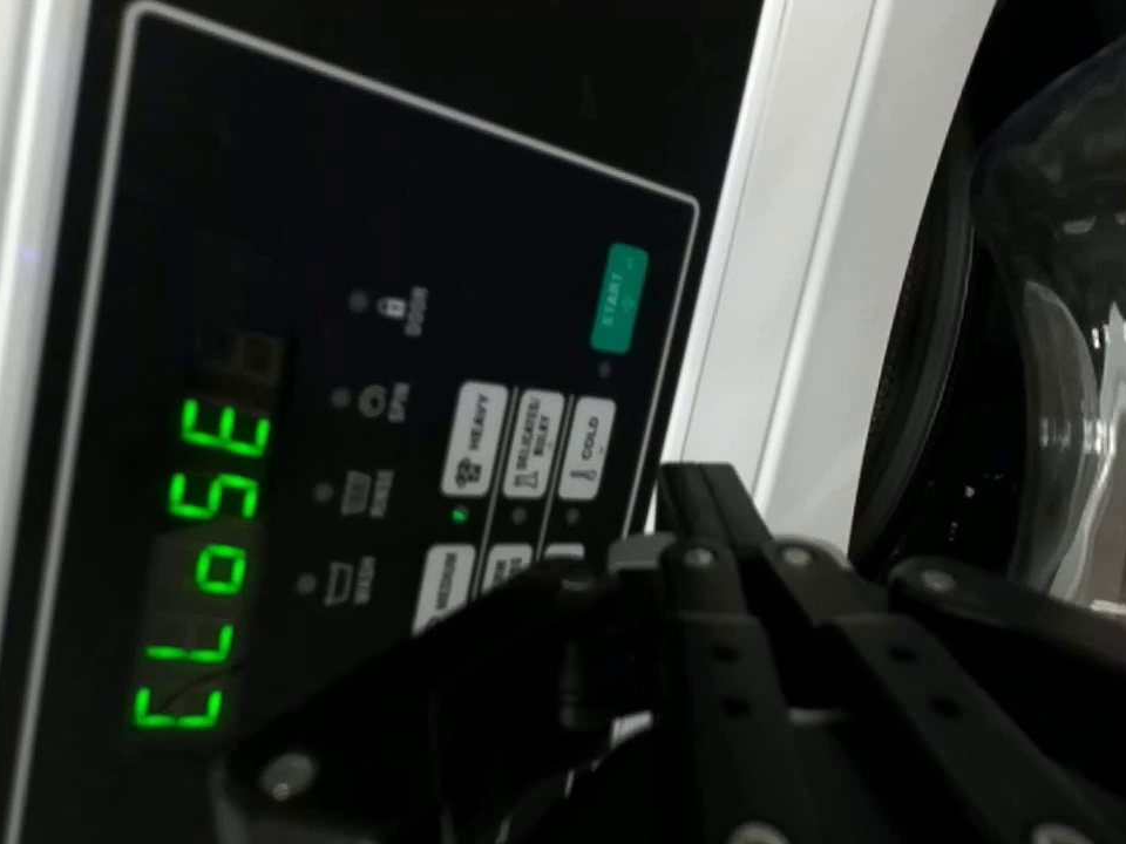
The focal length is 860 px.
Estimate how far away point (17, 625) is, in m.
0.132
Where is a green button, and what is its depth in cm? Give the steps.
Position in the image: (628, 256)
Edge pixels: (607, 353), (631, 247)
Apparent span = √((631 - 607)² + (353 - 247)²) = 109 px
Actual span ≈ 2.4 cm
Depth = focal length × actual span / apparent span = 860 × 2.4 / 109 = 18.9 cm
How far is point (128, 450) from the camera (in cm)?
13.6
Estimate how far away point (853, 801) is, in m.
0.084
